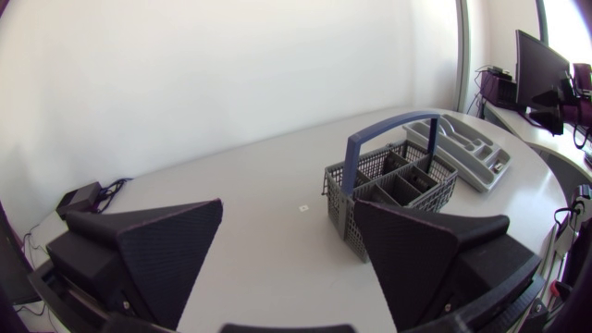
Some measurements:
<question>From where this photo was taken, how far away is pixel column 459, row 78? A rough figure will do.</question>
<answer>748mm</answer>
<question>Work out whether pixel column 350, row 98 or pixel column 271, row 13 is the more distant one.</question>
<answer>Pixel column 350, row 98</answer>
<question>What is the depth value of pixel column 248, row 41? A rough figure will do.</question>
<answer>608mm</answer>
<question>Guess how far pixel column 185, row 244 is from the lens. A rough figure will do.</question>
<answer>64mm</answer>
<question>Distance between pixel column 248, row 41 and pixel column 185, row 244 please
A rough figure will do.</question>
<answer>676mm</answer>
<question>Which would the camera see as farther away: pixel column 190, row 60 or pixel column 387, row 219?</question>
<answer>Pixel column 190, row 60</answer>
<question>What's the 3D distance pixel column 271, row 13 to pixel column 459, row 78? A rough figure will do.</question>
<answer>940mm</answer>
